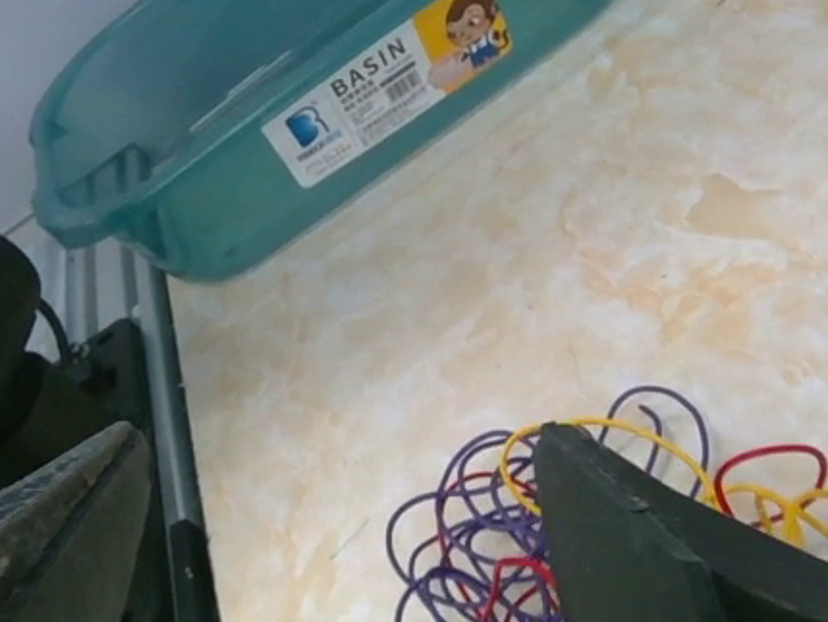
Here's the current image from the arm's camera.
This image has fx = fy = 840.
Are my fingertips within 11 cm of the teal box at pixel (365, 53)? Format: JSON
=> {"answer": false}
